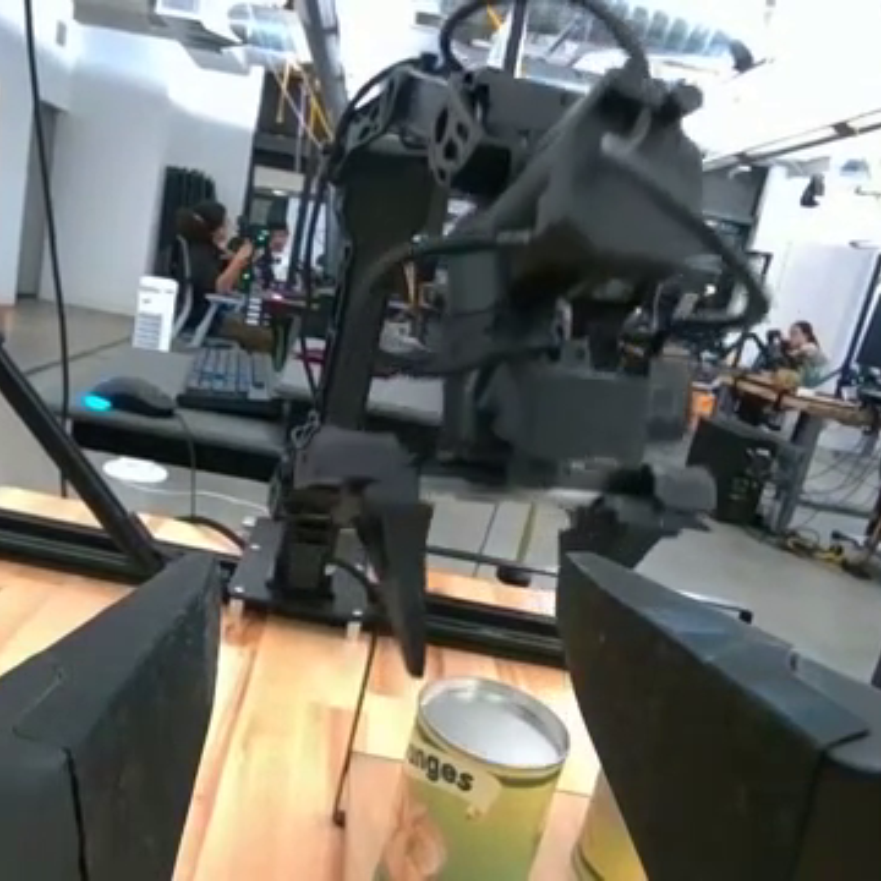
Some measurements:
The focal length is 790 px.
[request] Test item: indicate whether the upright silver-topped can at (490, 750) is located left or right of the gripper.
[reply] right
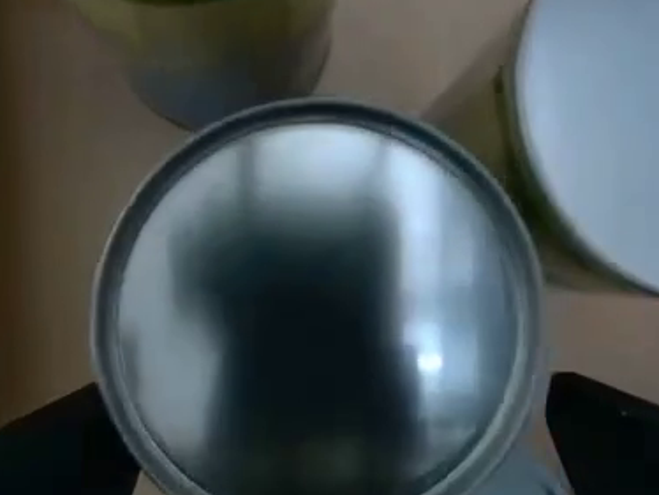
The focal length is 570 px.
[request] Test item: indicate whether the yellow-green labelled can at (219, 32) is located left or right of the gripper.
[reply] left
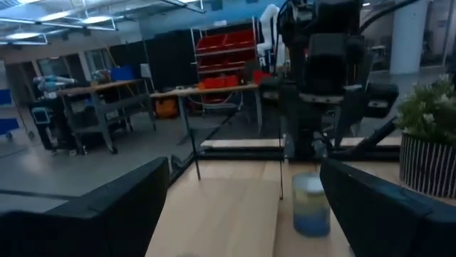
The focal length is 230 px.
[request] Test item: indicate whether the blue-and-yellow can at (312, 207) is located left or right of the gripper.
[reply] right
